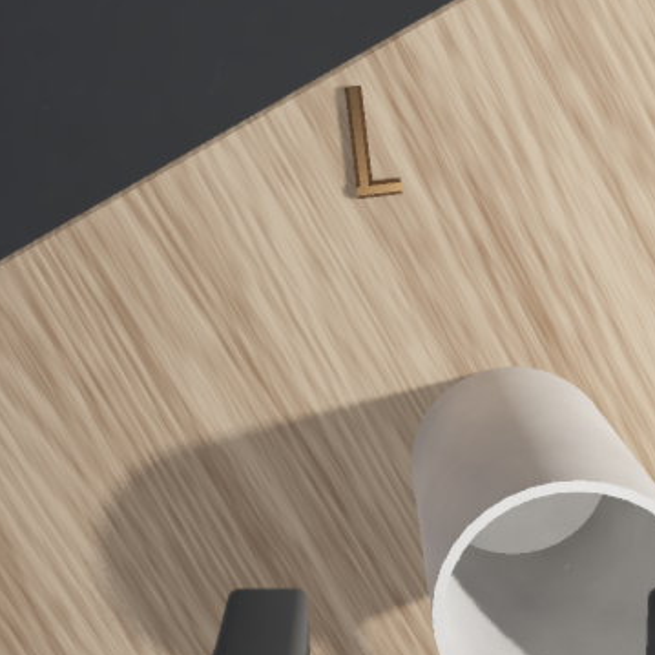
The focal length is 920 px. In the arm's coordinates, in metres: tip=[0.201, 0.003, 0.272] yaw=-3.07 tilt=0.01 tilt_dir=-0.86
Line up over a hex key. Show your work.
Hex key: pixel (362, 150)
Going straight down, the gripper lands at: (390, 242)
Offset right in the image ≈ -0.010 m
Offset up in the image ≈ 0.035 m
Image right, in the arm's axes = (cos(yaw), sin(yaw)) = (cos(-3.07), sin(-3.07)) = (-0.997, -0.072)
Image up, in the arm's axes = (-sin(yaw), cos(yaw)) = (0.072, -0.997)
Move = offset right × image right + offset up × image up = -0.010 × (-0.997, -0.072) + 0.035 × (0.072, -0.997) = (0.012, -0.034) m
Goal = tip + move = (0.201, 0.003) + (0.012, -0.034) = (0.213, -0.031) m
Distance to move = √(0.012² + (-0.034)²) = 0.036 m
Lined up before moving (within 0.02 m)? 0.036 ≥ 0.02, so no
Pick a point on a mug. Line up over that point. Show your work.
Mug: pixel (544, 555)
Going straight down, the gripper lands at: (390, 242)
Offset right in the image ≈ 0.057 m
Offset up in the image ≈ -0.122 m
Image right, in the arm's axes = (cos(yaw), sin(yaw)) = (cos(-3.07), sin(-3.07)) = (-0.997, -0.072)
Image up, in the arm's axes = (-sin(yaw), cos(yaw)) = (0.072, -0.997)
Move = offset right × image right + offset up × image up = 0.057 × (-0.997, -0.072) + (-0.122) × (0.072, -0.997) = (-0.066, 0.118) m
Goal = tip + move = (0.201, 0.003) + (-0.066, 0.118) = (0.135, 0.121) m
Distance to move = √((-0.066)² + 0.118²) = 0.135 m
Lined up before moving (within 0.02 m)? 0.135 ≥ 0.02, so no
